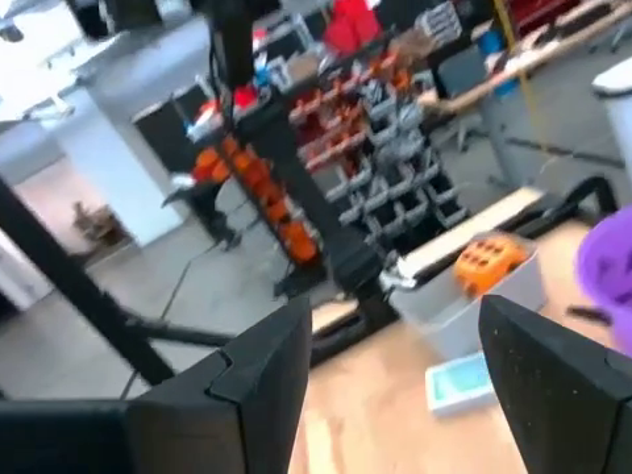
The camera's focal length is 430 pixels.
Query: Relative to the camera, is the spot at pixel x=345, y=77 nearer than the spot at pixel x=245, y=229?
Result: Yes.
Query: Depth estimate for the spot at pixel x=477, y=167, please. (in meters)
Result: About 3.21 m.
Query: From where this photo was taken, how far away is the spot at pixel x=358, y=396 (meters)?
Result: About 0.61 m.
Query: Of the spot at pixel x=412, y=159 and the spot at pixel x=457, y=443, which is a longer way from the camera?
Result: The spot at pixel x=412, y=159.
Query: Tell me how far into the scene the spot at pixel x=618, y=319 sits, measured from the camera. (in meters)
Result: About 0.34 m.
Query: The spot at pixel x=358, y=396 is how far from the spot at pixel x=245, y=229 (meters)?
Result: About 2.35 m.
